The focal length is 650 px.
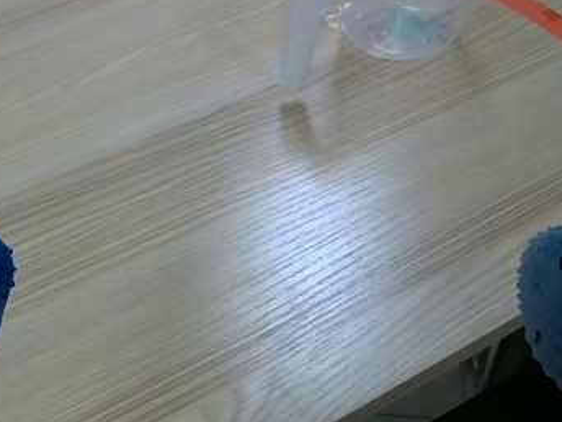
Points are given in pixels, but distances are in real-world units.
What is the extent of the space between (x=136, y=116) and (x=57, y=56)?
0.094 meters

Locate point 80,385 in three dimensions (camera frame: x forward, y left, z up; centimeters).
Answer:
(27.6, 8.9, -7.8)

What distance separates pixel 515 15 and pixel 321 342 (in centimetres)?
28.0

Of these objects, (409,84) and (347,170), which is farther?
(409,84)

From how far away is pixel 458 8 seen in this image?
0.396 metres

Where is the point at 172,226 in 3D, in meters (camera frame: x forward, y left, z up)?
(0.335, 0.057, -0.008)

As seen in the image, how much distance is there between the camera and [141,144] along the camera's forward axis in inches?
14.80

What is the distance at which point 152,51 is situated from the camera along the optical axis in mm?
436

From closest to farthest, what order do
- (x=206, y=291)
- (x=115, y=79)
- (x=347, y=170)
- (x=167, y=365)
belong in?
(x=167, y=365) → (x=206, y=291) → (x=347, y=170) → (x=115, y=79)

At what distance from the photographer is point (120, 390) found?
27.5 cm

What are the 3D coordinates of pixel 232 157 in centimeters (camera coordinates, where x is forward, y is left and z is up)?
(36.6, 2.8, 3.0)

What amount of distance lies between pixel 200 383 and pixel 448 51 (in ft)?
0.883

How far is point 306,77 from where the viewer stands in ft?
1.299

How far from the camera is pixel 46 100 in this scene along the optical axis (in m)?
0.407

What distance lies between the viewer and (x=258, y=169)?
1.180 feet

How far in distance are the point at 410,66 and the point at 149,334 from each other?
23.8cm

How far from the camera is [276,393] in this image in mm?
274

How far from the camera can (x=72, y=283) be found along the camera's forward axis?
0.313m

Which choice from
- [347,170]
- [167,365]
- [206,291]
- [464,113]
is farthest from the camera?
[464,113]

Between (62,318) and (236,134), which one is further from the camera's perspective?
(236,134)

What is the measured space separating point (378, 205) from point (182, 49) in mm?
185

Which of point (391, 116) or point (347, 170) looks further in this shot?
point (391, 116)

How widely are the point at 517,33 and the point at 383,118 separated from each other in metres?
0.121
